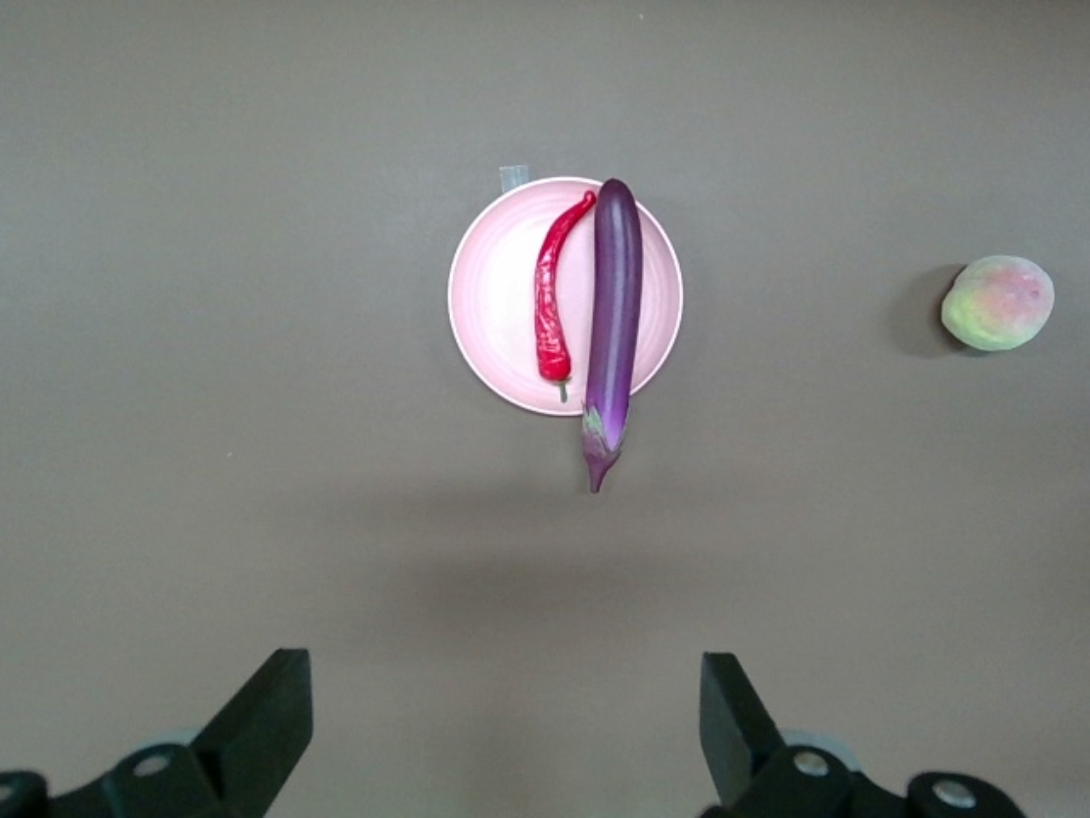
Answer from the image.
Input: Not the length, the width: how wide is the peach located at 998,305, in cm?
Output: 7.6
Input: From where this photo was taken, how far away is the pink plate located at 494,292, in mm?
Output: 562
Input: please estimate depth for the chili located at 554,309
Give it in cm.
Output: 55.1
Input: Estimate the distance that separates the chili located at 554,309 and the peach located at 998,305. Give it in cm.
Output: 35.8
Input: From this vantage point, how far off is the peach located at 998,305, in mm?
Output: 526
